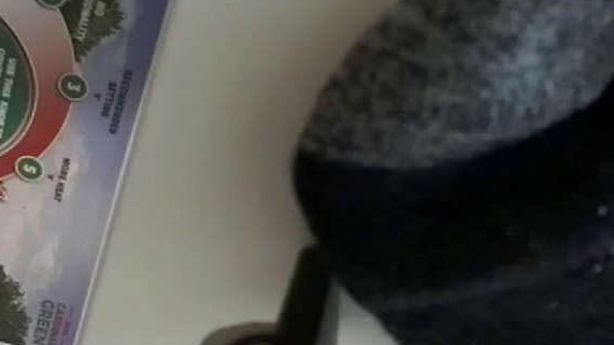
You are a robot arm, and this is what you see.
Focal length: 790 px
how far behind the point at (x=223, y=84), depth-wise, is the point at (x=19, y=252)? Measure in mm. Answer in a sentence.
The difference in camera distance, the point at (x=19, y=252) minus the point at (x=223, y=84), is 223 millimetres.

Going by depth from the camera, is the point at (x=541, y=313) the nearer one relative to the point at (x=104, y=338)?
Yes

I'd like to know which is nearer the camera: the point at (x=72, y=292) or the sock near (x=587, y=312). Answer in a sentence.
Comparing the point at (x=72, y=292) with the sock near (x=587, y=312), the nearer to the camera is the sock near (x=587, y=312).

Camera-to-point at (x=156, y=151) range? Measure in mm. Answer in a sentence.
Measured from the camera, the point at (x=156, y=151) is 136 millimetres away.

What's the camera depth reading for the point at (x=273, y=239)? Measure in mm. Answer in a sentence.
Along the camera's viewing axis, the point at (x=273, y=239) is 143 millimetres out.

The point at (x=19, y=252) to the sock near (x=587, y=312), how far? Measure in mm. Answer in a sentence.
The 3D distance between the point at (x=19, y=252) and the sock near (x=587, y=312) comes to 277 millimetres.

